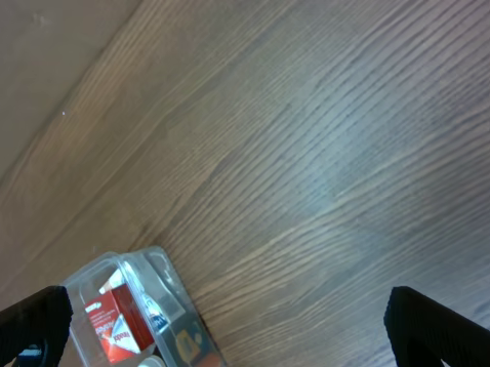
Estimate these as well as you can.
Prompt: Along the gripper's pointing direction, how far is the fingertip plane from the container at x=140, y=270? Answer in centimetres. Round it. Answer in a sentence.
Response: The remaining forward travel before the fingers are even with the container at x=140, y=270 is 29 centimetres.

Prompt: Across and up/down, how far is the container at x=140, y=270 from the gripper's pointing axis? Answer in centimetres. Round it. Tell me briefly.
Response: Move the gripper 11 centimetres left and 22 centimetres down.

